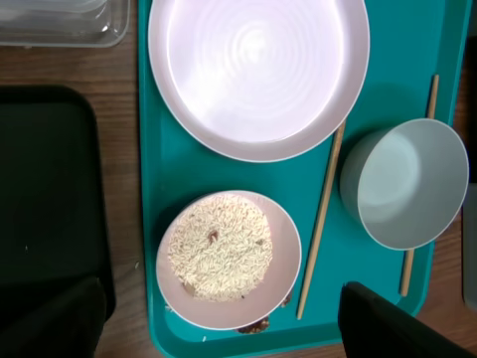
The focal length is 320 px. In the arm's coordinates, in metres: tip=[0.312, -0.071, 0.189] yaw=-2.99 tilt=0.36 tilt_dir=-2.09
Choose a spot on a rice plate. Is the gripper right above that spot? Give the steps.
Rice plate: at (228, 253)
Where the gripper would land: (171, 180)
Gap right in the picture ≈ 0.048 m
Gap up in the picture ≈ -0.064 m
Picture right, in the arm's axes = (cos(yaw), sin(yaw)) = (cos(-2.99), sin(-2.99)) = (-0.989, -0.151)
Picture up, in the arm's axes = (-sin(yaw), cos(yaw)) = (0.151, -0.989)
Move = gap right · picture right + gap up · picture up = 0.048 · (-0.989, -0.151) + (-0.064) · (0.151, -0.989) = (-0.057, 0.056) m
New position = tip + move = (0.312, -0.071) + (-0.057, 0.056) = (0.255, -0.015) m
Distance to move = √((-0.057)² + 0.056²) = 0.080 m
Lined up (within 0.02 m)? 0.080 ≥ 0.02, so no
